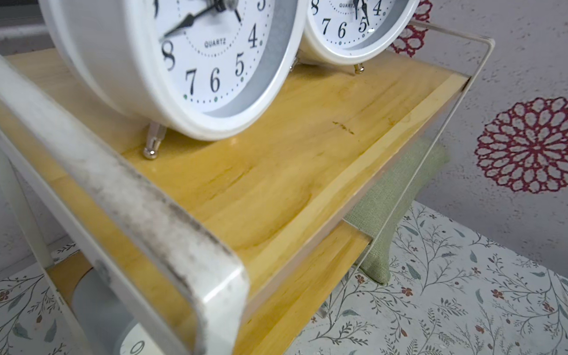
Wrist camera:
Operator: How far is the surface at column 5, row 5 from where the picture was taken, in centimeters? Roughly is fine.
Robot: Somewhere near 22 cm.
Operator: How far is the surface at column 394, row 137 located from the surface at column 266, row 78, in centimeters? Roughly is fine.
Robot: My estimate is 8 cm.
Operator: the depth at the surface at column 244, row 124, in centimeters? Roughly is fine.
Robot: Around 12 cm.
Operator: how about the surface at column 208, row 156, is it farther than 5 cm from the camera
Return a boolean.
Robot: true
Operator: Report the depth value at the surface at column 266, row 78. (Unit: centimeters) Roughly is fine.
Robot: Depth: 13 cm.
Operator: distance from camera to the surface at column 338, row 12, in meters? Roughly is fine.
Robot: Maybe 0.19 m.
